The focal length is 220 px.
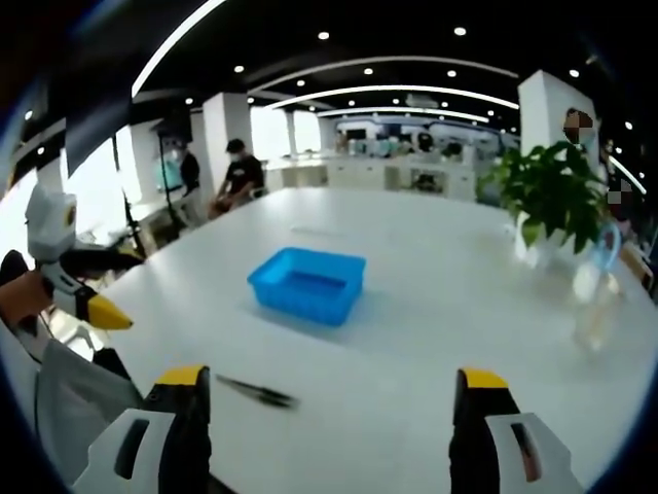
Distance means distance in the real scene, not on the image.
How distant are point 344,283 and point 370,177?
7.393 ft

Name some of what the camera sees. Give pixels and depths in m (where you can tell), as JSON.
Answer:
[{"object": "blue rectangular container", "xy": [306, 283], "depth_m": 0.405}, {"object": "potted plant", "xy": [550, 189]}]

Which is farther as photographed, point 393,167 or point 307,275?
point 393,167

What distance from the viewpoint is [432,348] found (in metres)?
0.26

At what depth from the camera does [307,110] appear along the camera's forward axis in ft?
14.55

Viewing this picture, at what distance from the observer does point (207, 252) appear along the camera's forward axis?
1.850ft

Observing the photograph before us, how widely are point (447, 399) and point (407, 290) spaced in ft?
0.69

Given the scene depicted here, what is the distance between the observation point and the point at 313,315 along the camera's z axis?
325 mm

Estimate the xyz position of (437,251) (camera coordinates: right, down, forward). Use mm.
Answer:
(256, -25, 484)

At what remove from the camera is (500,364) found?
0.681ft

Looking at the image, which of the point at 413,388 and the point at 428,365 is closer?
the point at 413,388

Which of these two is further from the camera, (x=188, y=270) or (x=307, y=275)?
(x=188, y=270)

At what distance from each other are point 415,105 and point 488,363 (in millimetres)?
5139

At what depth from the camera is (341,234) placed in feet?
1.96

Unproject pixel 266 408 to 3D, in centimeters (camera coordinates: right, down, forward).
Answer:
(-7.4, 16.7, 20.1)

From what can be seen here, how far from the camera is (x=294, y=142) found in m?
4.49

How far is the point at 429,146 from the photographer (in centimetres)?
403.7

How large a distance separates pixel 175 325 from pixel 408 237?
583 mm
